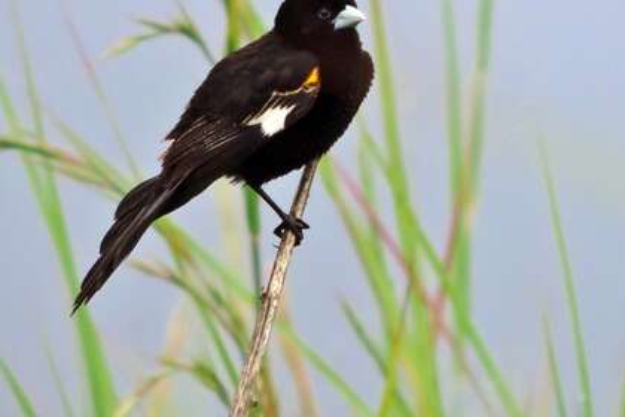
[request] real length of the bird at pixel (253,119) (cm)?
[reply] 15.5 cm
